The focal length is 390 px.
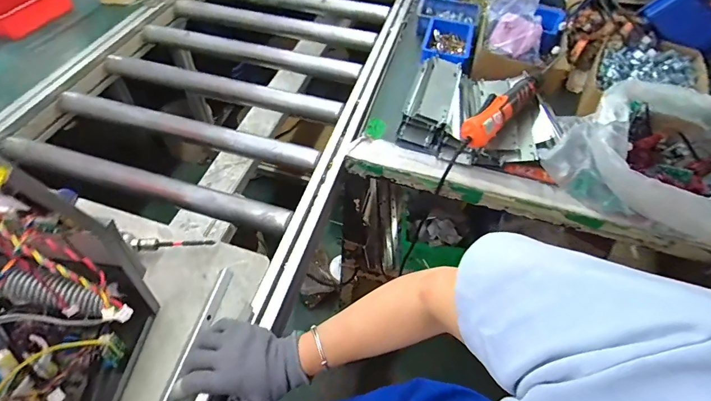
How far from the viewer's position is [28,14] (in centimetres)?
88.9

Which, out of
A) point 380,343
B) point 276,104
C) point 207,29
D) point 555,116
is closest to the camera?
point 380,343

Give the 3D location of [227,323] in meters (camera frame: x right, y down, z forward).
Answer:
(-0.160, 0.153, 0.480)

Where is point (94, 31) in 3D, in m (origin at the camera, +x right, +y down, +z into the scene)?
(-0.667, -0.432, 0.945)

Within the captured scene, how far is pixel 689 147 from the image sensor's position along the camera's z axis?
70.8cm

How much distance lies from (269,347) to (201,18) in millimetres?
1023

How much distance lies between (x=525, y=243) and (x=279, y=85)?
1.081 meters

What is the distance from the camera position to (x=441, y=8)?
0.950 meters

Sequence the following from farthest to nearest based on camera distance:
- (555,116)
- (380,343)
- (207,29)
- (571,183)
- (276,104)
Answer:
(207,29)
(276,104)
(555,116)
(571,183)
(380,343)

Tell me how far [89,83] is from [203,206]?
19.96 inches

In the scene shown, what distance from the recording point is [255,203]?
0.658 m

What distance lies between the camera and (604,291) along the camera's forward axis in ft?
0.688

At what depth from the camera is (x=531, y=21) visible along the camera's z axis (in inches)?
32.78

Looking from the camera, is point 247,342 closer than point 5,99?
Yes

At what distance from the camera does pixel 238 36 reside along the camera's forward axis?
1164 millimetres

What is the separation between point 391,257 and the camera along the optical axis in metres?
1.002

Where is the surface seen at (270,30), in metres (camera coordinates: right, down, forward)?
(-0.255, -0.508, 1.132)

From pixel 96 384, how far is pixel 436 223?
29.17 inches

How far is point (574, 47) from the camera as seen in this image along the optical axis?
0.924 m

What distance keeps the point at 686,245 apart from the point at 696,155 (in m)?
0.186

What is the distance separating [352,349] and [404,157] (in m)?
0.368

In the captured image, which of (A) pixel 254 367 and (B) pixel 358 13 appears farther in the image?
(B) pixel 358 13

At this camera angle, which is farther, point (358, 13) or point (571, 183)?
point (358, 13)
